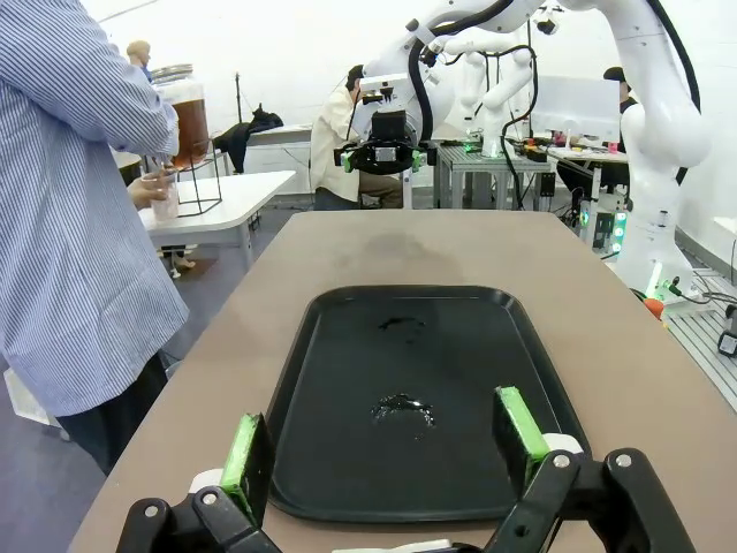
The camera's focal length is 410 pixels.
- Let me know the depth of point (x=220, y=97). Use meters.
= 3.688
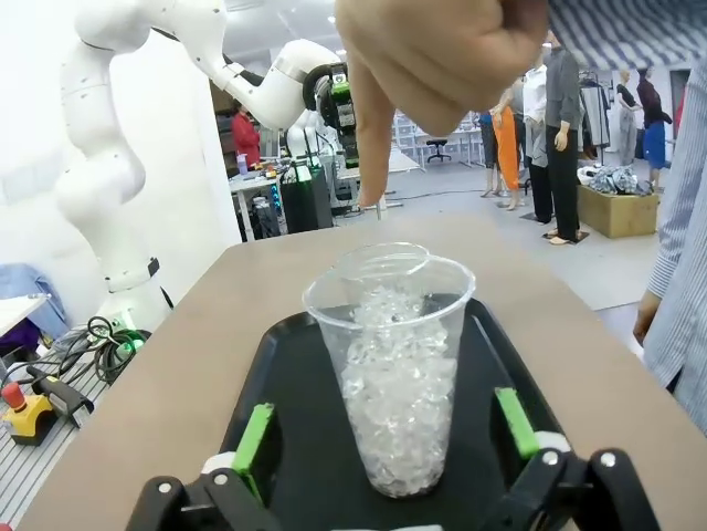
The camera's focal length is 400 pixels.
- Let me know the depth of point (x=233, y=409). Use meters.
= 0.343
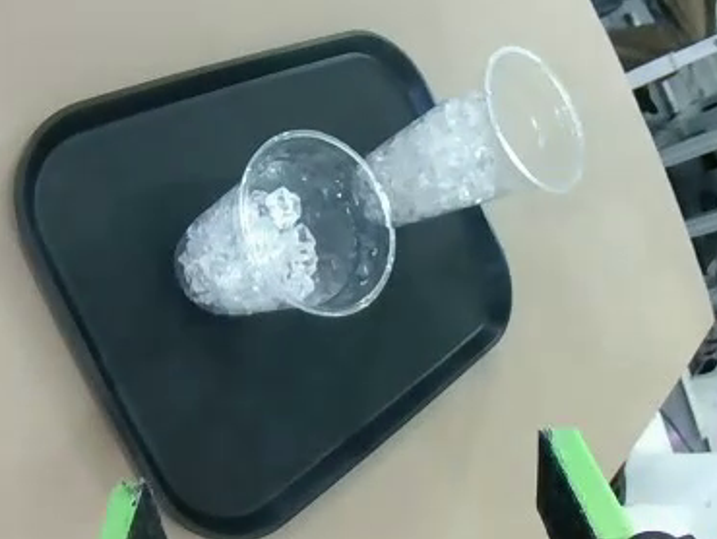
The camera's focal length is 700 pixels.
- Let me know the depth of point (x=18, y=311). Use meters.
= 0.338
